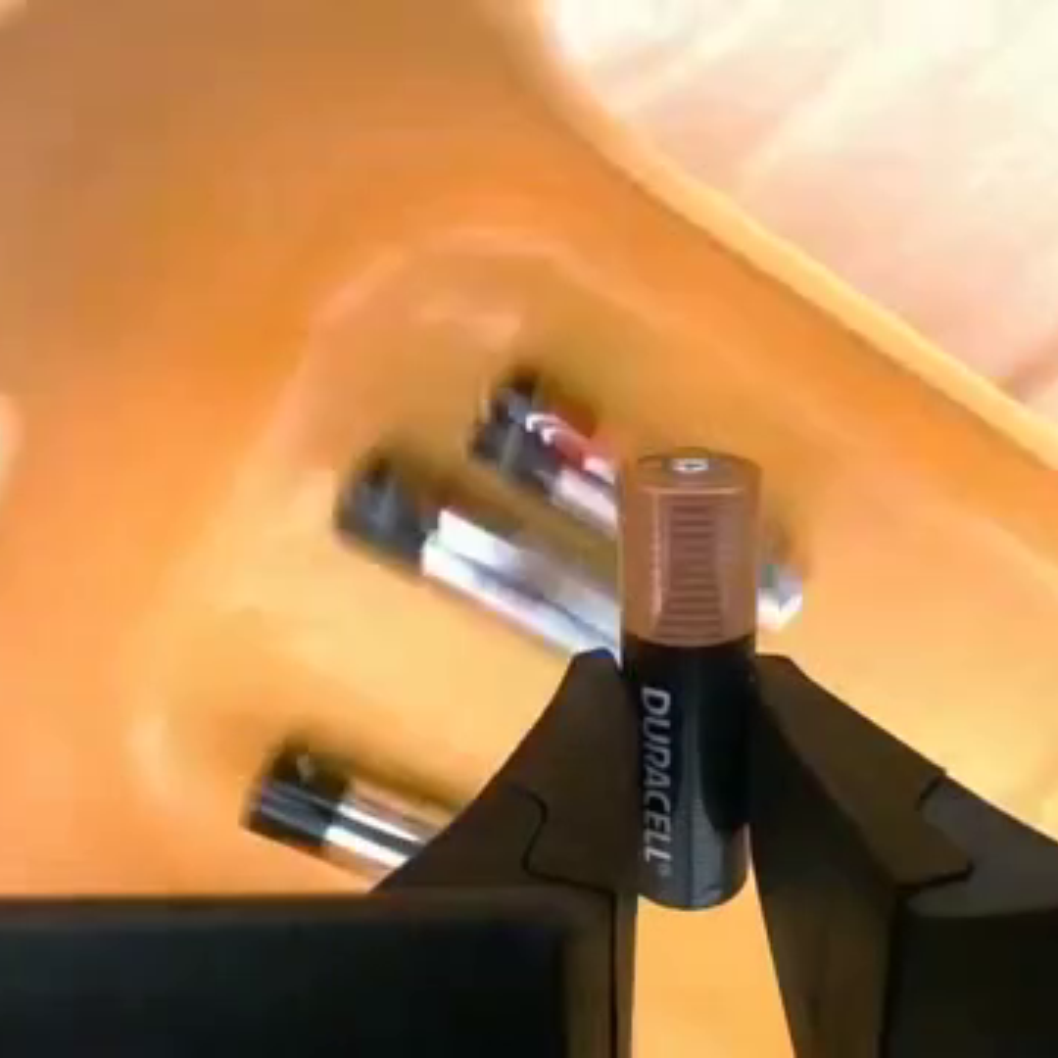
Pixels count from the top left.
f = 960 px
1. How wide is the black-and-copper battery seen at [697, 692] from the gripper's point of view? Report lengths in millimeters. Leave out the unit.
12
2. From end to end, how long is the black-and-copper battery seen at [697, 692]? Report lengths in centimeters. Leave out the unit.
4.5
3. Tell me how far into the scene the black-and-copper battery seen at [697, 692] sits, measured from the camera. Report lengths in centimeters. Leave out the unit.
9.1
